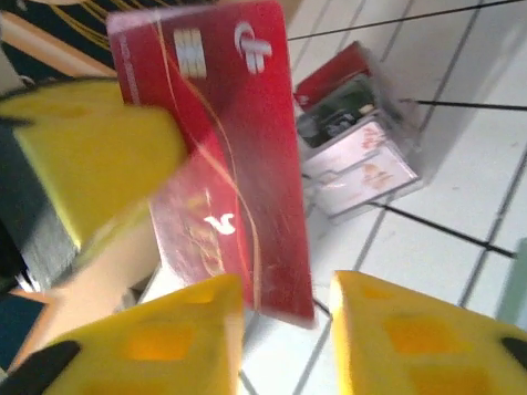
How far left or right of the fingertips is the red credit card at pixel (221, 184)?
Left: 1.6 centimeters
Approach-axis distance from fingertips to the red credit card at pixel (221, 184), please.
2.7 centimeters
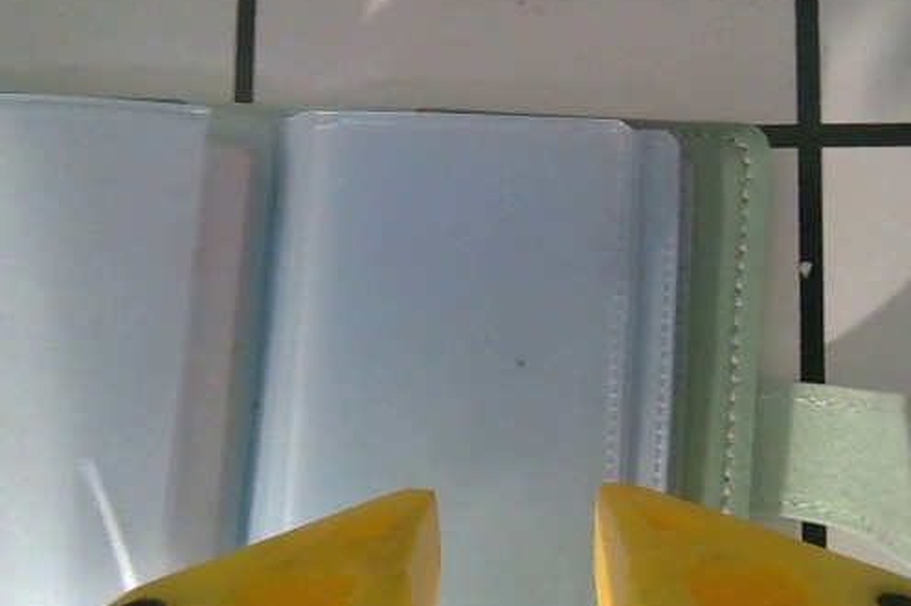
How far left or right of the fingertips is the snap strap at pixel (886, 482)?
Right: 6.0 centimeters
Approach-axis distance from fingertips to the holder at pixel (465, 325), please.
3.3 centimeters
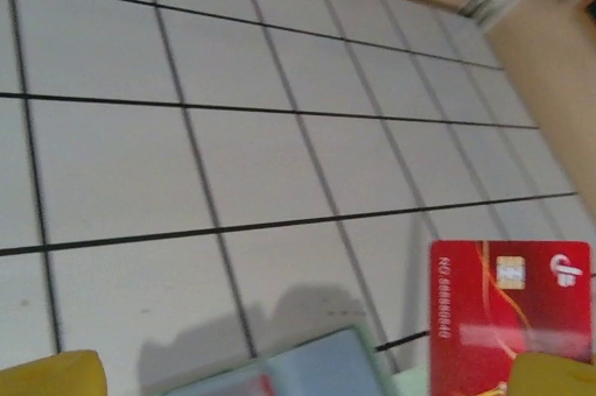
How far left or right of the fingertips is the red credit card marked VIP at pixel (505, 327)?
Right: 6.8 centimeters
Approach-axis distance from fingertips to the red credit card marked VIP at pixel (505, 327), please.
5.2 centimeters
